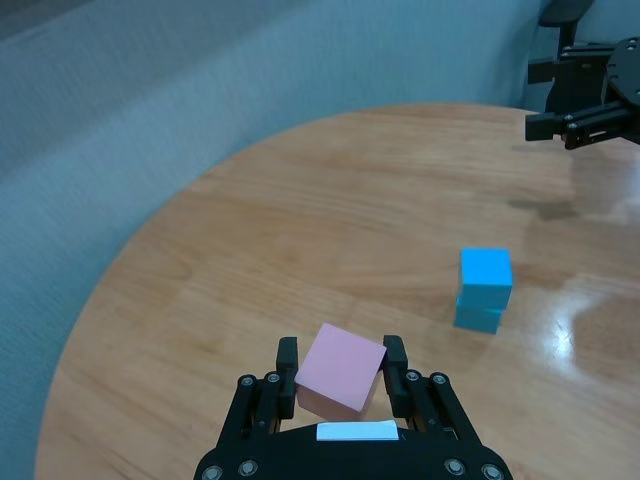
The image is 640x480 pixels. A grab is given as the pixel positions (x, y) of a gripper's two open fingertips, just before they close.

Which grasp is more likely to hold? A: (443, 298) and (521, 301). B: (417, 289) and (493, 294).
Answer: A

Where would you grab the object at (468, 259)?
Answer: [[441, 288], [521, 295]]

